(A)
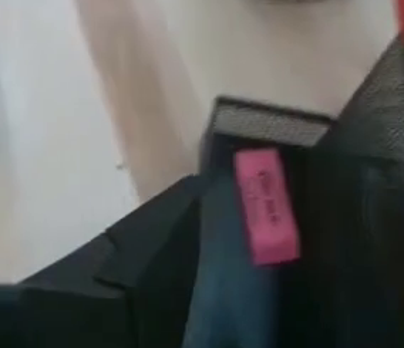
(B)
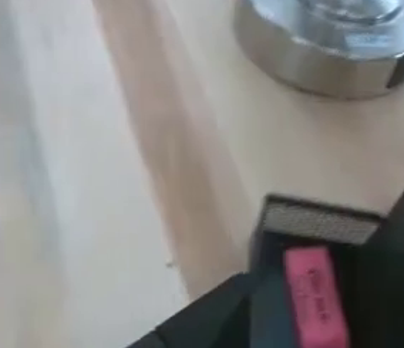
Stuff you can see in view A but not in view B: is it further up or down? down
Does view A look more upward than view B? no
